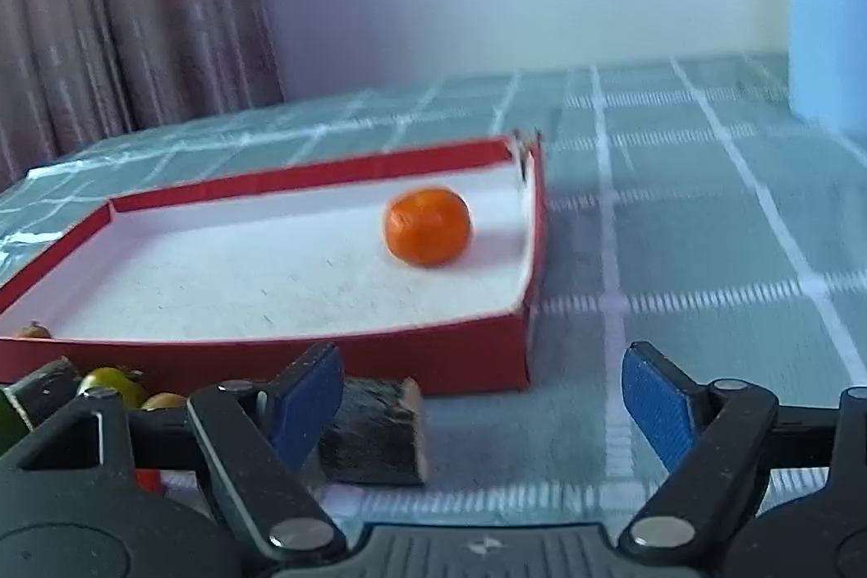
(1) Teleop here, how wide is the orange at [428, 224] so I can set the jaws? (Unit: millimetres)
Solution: roughly 44 millimetres
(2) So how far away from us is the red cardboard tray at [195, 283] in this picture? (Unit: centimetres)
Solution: Looks like 33.2 centimetres.
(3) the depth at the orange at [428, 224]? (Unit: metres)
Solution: 0.299 metres from the camera.
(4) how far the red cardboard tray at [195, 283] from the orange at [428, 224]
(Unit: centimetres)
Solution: They're about 15.1 centimetres apart.
